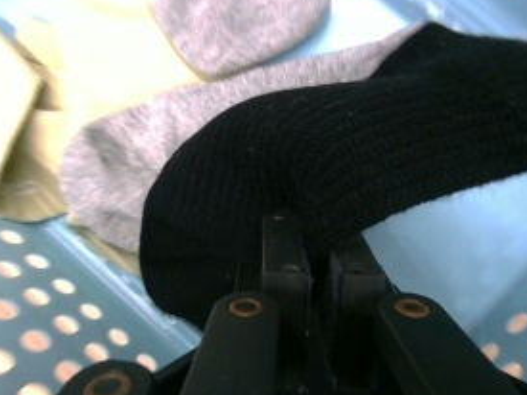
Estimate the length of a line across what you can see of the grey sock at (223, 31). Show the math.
True span ~ 5.8 cm
Endpoints: (165, 31), (311, 31)
Apparent span = 311 - 165 = 146 px
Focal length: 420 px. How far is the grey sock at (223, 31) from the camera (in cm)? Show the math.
Depth = focal length * true span / apparent span = 420 * 5.8 / 146 = 16.7 cm
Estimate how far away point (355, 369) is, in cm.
7.8
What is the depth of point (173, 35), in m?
0.17
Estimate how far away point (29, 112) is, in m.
0.17
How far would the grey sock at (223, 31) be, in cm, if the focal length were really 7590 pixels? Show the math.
Depth = focal length * true span / apparent span = 7590 * 5.8 / 146 = 301.5 cm
